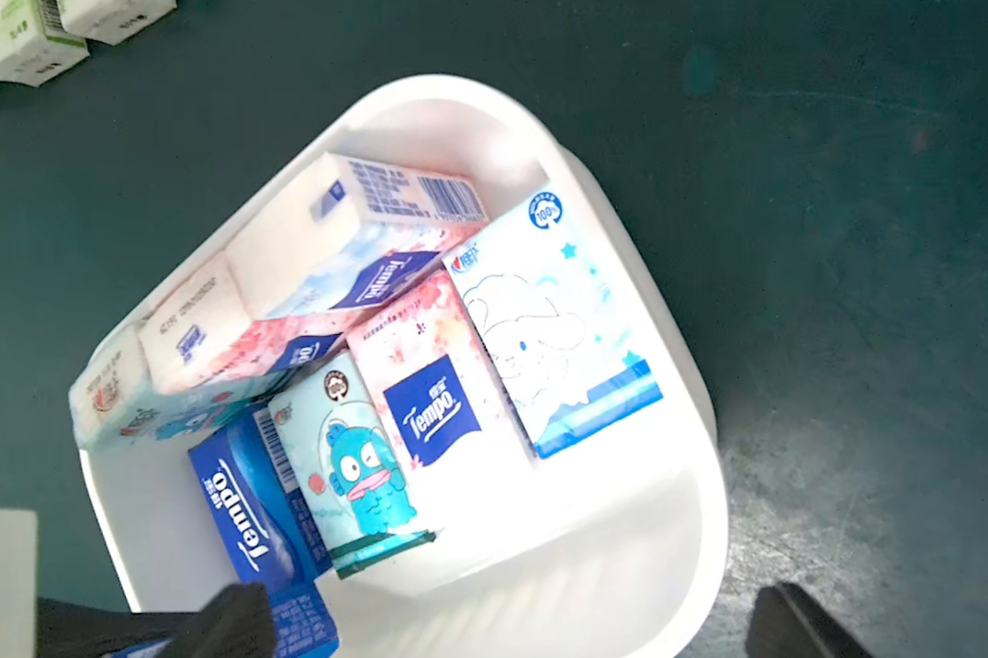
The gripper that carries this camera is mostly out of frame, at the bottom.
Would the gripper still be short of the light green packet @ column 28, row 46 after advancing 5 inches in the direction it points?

yes

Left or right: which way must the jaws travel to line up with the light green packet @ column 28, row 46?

left

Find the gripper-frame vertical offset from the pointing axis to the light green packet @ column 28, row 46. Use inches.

up 1.9 inches

